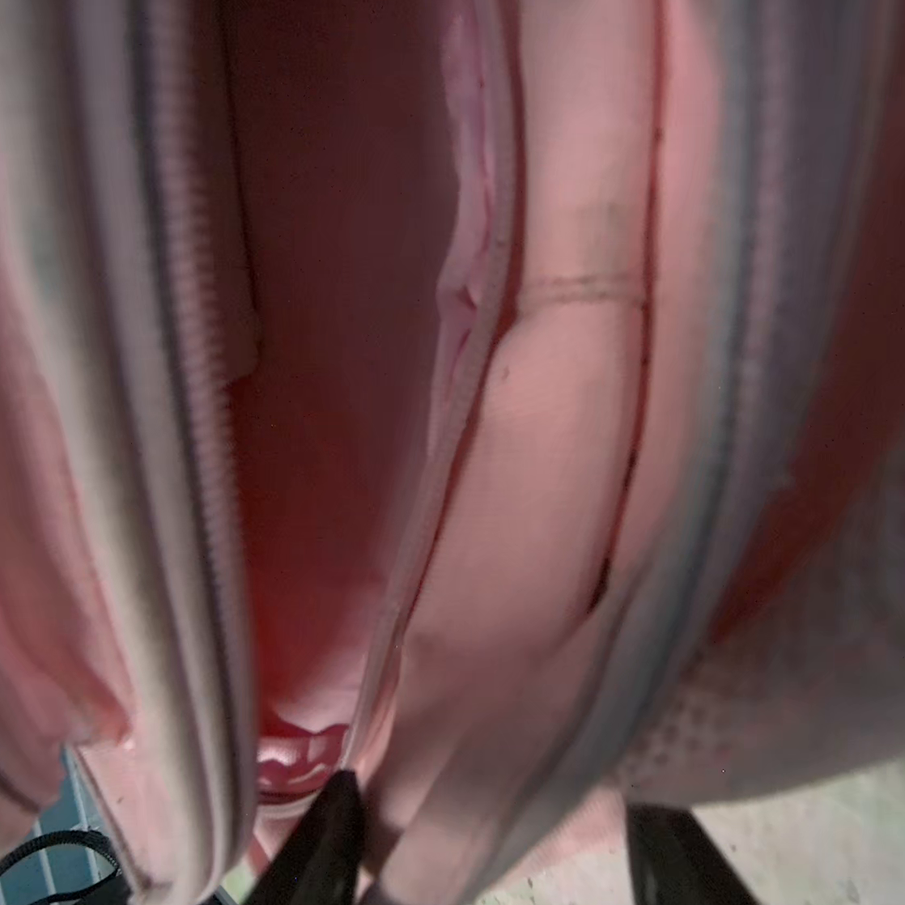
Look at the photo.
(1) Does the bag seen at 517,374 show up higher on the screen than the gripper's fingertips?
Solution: Yes.
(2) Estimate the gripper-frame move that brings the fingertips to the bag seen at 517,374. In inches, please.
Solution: Right: 0.2in, up: 2.6in and forward: 0.3in.
